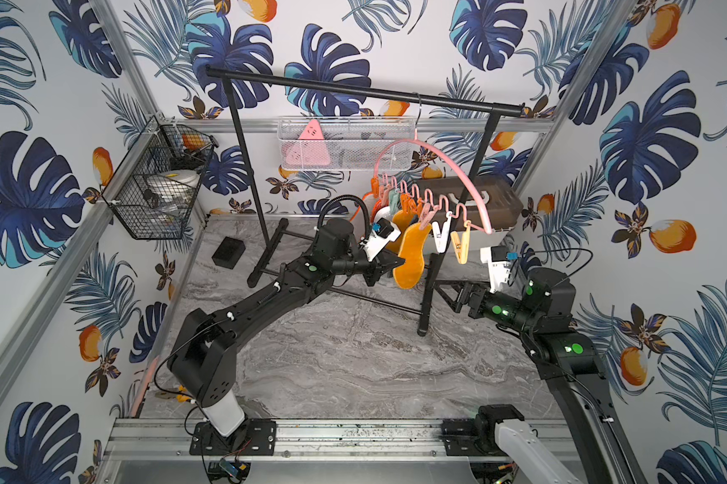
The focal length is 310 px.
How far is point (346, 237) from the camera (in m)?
0.616
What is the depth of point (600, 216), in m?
0.795
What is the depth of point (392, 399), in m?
0.824
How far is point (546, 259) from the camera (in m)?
1.007
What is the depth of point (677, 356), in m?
0.608
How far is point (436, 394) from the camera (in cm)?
83.1
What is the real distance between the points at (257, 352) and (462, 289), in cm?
60.1
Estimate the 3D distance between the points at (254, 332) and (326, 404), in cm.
41.5
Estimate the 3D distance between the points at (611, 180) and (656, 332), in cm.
36.3
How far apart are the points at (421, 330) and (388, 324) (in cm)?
9.9
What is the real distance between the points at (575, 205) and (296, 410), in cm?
95.0
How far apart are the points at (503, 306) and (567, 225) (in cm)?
54.1
